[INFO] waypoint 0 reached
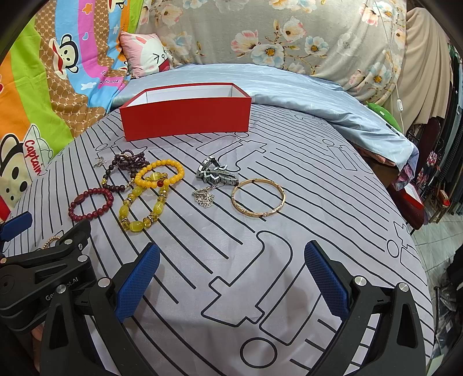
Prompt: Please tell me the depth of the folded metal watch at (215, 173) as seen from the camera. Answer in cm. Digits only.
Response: 21.0

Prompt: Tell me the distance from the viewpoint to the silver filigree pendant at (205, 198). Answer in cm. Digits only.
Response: 19.1

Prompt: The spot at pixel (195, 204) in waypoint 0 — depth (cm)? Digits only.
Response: 18.4

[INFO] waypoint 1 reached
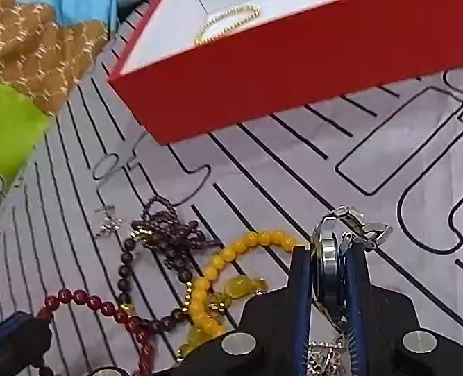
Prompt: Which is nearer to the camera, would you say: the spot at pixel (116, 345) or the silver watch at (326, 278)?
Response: silver watch at (326, 278)

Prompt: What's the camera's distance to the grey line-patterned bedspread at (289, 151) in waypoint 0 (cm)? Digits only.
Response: 27.3

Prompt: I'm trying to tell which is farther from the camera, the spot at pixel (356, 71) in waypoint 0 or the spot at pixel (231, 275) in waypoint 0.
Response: spot at pixel (356, 71) in waypoint 0

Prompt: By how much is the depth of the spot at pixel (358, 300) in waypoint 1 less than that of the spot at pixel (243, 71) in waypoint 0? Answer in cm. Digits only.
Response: 79.5

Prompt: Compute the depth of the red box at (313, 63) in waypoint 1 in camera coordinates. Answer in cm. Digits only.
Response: 23.4

